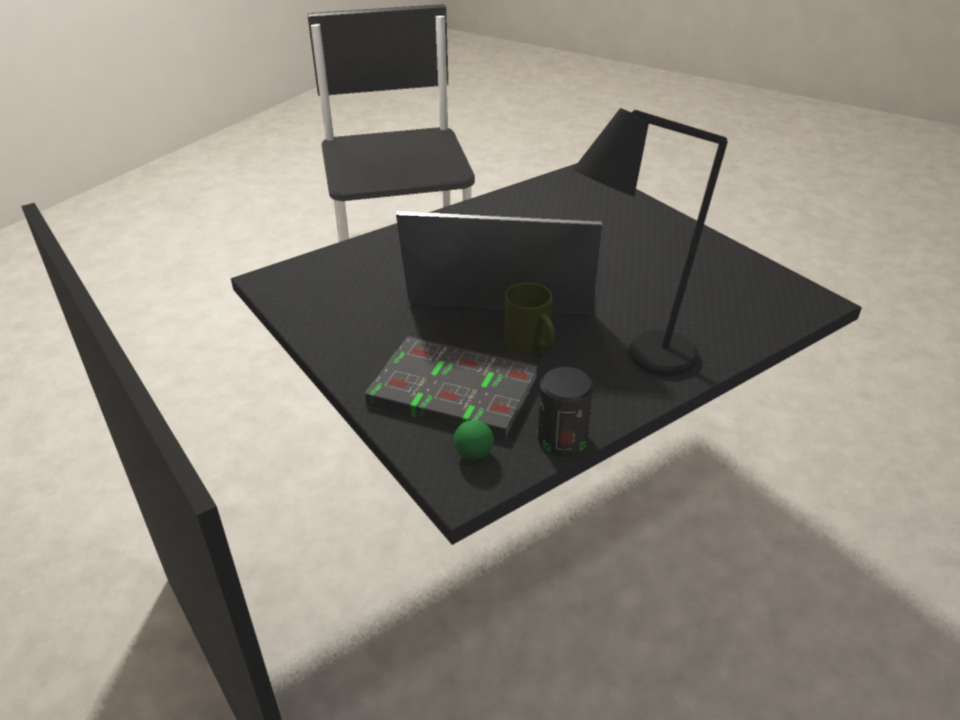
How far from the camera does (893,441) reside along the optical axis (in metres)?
2.209

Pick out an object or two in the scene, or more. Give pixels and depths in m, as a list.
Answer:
- laptop (498, 259): 1.369 m
- book (453, 385): 1.266 m

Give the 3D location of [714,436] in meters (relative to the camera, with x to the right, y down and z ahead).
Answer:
(0.638, 0.208, 2.230)

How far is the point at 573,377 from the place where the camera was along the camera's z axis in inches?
44.93

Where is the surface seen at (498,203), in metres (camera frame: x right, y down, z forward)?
(0.040, -0.341, 1.784)

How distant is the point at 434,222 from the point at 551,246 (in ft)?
0.635

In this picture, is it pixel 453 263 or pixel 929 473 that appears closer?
pixel 453 263

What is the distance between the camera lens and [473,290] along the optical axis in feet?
4.706

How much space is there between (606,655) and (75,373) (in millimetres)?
1757

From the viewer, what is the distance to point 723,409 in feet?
7.597

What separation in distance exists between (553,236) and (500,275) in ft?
0.423

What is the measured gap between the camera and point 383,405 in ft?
4.114

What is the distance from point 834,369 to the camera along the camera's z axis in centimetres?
245.3

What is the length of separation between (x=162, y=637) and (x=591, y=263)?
3.985ft

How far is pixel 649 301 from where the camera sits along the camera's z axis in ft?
4.864

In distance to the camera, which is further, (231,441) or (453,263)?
(231,441)

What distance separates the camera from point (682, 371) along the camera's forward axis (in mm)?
1312

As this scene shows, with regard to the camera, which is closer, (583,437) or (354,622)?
(583,437)
